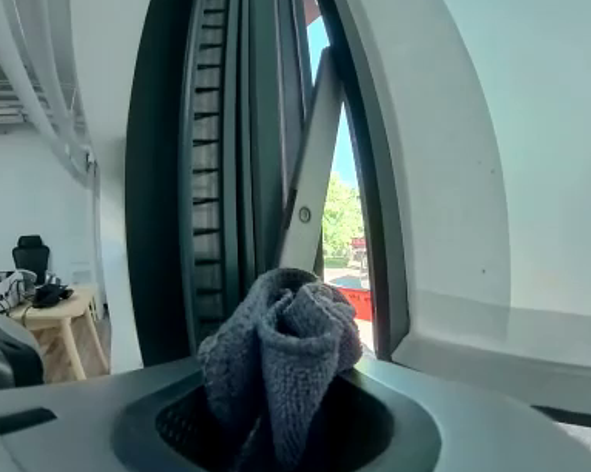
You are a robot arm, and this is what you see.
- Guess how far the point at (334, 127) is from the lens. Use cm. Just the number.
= 17.5
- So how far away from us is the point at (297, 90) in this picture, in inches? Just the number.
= 7.6
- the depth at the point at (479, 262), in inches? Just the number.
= 6.5
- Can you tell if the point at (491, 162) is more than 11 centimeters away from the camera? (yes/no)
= yes
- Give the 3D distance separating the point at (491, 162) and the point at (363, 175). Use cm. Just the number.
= 10.2
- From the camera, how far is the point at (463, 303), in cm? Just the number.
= 17.8
